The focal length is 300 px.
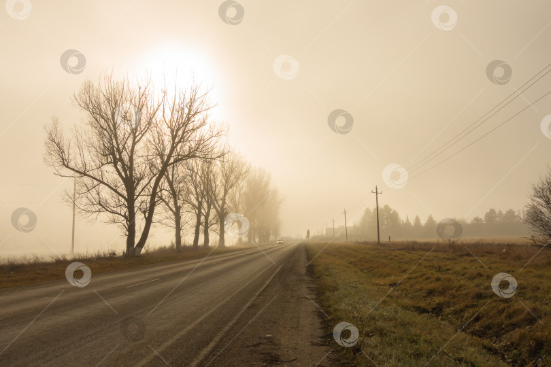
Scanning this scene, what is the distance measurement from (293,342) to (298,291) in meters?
5.72

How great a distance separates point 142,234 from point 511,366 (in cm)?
2542

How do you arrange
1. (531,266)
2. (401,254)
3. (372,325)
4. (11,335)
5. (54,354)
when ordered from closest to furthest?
(54,354) < (11,335) < (372,325) < (531,266) < (401,254)

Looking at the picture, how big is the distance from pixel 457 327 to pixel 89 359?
805cm

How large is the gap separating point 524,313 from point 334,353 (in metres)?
5.34

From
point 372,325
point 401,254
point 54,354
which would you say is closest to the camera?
point 54,354

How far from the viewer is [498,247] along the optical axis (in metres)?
21.2

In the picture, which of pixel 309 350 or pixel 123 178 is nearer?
pixel 309 350

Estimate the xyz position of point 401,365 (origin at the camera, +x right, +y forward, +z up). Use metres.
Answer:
(1.89, 4.46, -2.73)

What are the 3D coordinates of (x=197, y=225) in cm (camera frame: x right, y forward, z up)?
(-1017, 3897, -555)

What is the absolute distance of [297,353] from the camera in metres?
4.90

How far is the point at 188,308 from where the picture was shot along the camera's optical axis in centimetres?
755

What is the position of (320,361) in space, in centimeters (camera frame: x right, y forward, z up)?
(69, 454, -272)

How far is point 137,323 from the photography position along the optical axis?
19.9 feet

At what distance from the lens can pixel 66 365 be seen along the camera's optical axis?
13.1 feet

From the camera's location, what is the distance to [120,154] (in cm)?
2417

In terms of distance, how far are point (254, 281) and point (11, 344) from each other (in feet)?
29.7

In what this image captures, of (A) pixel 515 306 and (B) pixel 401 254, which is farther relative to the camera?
(B) pixel 401 254

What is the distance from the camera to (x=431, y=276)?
12.7 m

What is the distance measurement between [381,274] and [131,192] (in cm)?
1996

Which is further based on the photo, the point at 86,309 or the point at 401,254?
the point at 401,254

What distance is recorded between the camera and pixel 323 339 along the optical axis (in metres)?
5.68

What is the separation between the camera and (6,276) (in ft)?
44.6
